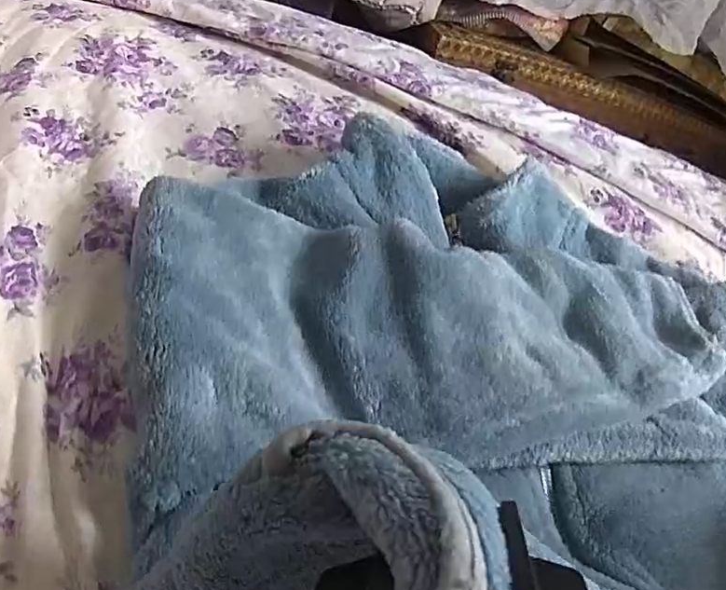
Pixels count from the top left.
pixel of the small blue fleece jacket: <420, 327>
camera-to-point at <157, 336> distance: 189 millimeters.
